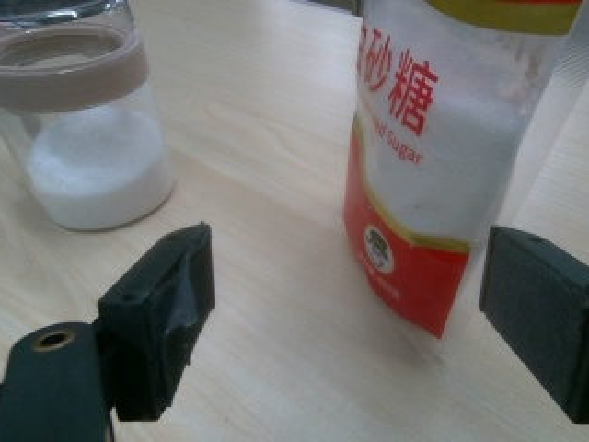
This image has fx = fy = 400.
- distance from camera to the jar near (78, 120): 19.3 centimetres
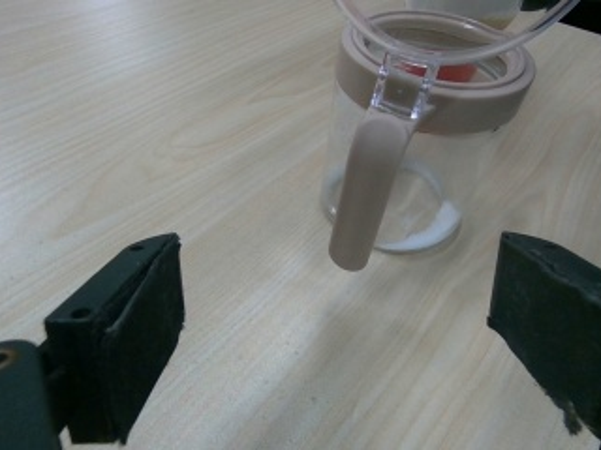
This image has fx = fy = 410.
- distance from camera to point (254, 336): 17.7 centimetres
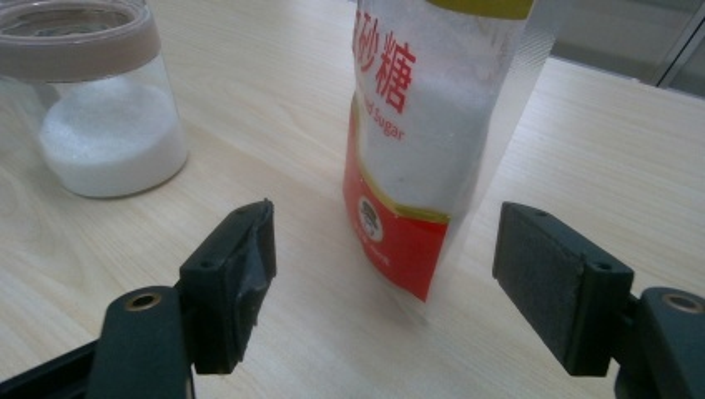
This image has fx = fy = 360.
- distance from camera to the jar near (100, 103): 18.3 centimetres
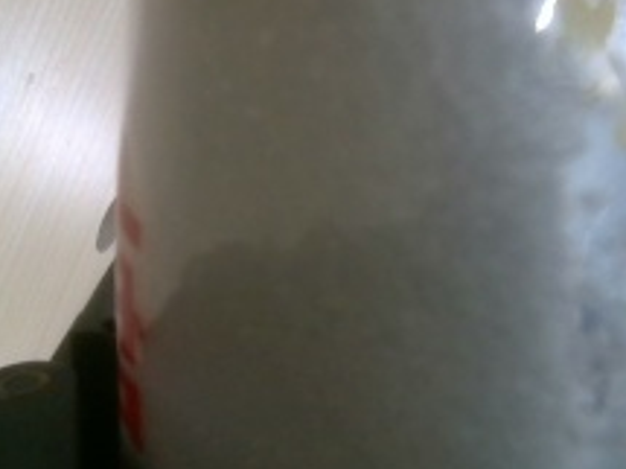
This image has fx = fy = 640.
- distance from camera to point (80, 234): 42.3 centimetres
